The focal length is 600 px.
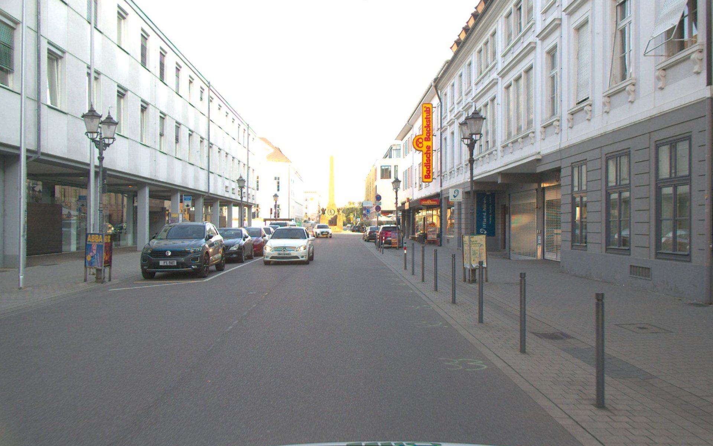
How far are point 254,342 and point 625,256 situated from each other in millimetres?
10897

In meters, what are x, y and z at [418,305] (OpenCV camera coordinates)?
(1.08, 1.57, 11.52)

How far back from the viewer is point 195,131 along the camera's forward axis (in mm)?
41333

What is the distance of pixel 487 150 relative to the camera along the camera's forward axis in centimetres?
3030

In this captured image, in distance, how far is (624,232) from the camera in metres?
15.4

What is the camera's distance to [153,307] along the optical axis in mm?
11110

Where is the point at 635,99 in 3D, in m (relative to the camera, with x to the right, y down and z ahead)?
(6.67, -2.80, 14.62)

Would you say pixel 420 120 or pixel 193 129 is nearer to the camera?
pixel 193 129

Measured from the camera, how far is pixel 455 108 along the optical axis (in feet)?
124

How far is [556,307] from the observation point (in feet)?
37.1

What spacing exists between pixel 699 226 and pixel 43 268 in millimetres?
18713

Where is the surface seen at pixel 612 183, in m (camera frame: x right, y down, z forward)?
(6.75, -0.92, 16.14)

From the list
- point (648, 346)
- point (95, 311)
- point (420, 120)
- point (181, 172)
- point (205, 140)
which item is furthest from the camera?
point (420, 120)

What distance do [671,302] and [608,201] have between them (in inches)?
197

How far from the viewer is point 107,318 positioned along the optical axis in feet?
32.6

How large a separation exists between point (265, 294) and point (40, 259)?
14962 mm

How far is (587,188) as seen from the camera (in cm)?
1748

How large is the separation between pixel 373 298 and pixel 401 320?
9.34ft

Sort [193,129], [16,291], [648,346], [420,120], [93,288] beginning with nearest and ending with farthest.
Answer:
[648,346] → [16,291] → [93,288] → [193,129] → [420,120]

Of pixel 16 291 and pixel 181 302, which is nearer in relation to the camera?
pixel 181 302

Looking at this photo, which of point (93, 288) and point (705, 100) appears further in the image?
point (93, 288)

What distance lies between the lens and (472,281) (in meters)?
16.3

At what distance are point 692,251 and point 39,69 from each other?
65.0ft
